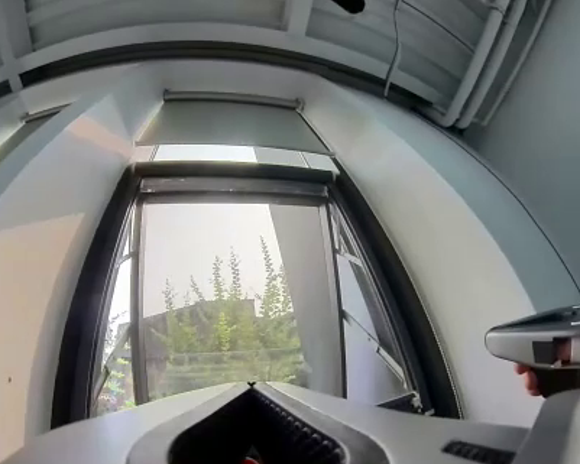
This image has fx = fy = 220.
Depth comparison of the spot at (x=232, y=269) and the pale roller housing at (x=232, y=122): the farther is the pale roller housing at (x=232, y=122).
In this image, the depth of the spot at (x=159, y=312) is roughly 559 mm.
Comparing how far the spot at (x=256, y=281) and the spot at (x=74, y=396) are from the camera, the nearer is the spot at (x=74, y=396).
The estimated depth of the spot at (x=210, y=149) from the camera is 726 mm.
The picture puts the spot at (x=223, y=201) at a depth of 748 mm.
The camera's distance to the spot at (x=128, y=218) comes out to 493 mm.
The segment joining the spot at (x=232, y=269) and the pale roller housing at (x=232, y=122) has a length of 652 mm.
